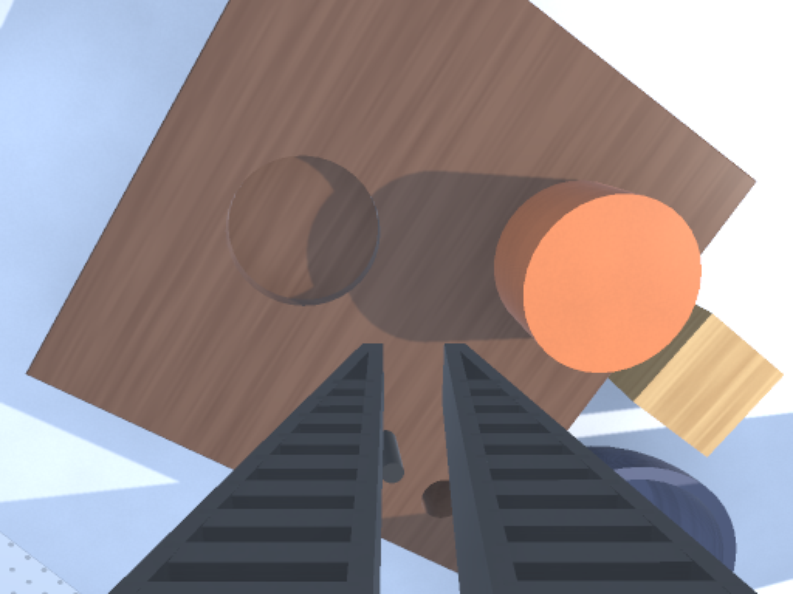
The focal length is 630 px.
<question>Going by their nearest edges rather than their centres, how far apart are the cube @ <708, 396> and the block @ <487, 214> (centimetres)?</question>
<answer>1 centimeter</answer>
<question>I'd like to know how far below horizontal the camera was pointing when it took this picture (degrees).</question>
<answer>71°</answer>
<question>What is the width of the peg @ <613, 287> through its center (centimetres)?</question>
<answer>4 centimeters</answer>
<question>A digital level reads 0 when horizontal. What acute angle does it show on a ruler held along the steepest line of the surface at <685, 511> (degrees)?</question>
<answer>70°</answer>
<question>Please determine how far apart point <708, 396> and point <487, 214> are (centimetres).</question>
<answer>9 centimeters</answer>
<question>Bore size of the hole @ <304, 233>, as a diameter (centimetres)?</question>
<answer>4 centimeters</answer>
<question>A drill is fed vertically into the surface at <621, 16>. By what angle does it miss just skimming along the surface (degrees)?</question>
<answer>90°</answer>
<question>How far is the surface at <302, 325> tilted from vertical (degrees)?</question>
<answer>90°</answer>
